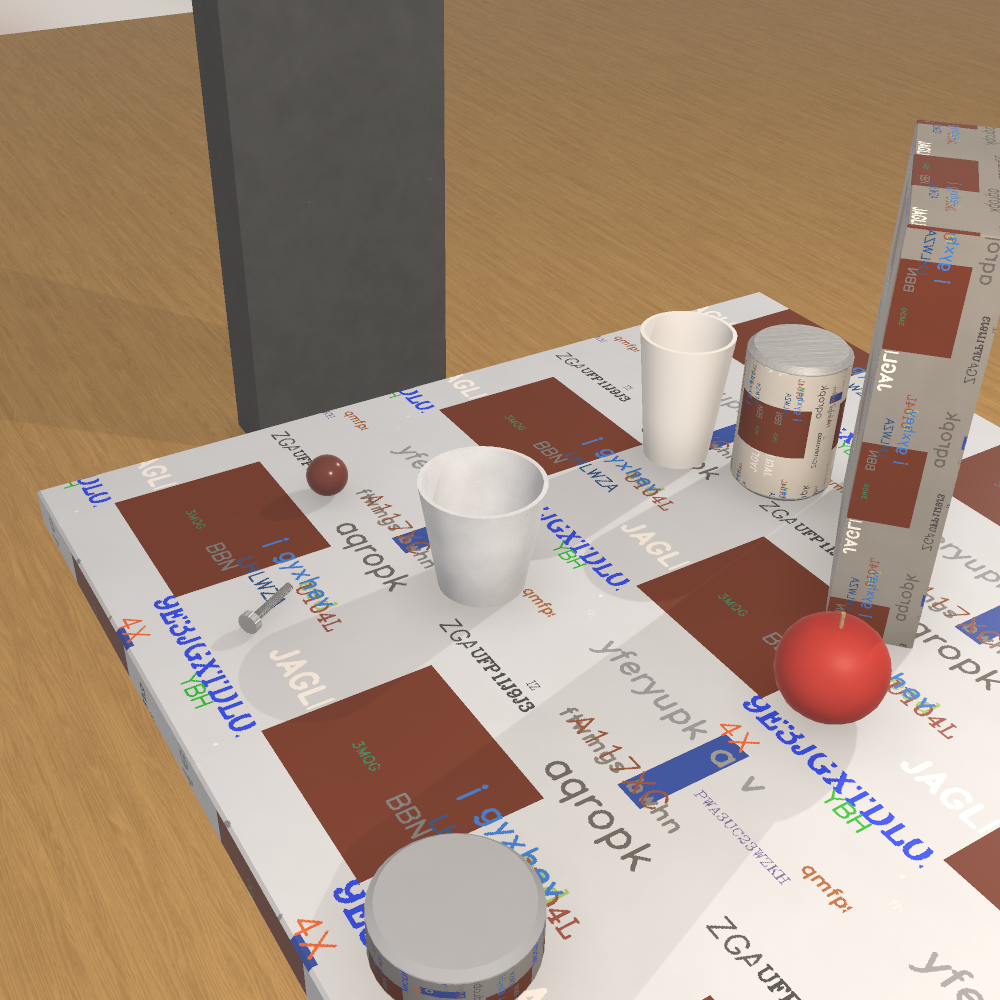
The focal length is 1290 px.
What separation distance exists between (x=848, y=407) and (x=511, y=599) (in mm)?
379

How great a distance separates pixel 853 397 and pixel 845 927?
541mm

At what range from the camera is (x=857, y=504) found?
759mm

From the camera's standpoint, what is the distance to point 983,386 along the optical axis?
2.671m

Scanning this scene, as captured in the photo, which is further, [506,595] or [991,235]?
[506,595]

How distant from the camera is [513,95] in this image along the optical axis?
4260 mm

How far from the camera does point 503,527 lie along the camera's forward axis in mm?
783

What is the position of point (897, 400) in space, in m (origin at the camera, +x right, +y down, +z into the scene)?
(0.221, -0.055, 0.716)

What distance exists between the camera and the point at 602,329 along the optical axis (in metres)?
2.855

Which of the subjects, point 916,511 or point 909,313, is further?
point 916,511

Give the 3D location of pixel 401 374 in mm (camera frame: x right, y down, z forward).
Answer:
(-190, -242, 2481)

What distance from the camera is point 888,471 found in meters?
0.741

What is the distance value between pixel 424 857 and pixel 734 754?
0.664 feet

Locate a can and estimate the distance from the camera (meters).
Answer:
[455, 920], 0.587 meters

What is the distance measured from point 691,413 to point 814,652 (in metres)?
0.268

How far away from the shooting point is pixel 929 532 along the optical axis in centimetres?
75.5

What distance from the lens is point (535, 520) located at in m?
0.802

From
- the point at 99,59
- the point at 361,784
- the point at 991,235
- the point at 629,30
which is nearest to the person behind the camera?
the point at 991,235

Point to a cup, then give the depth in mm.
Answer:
[482, 544], 790 mm
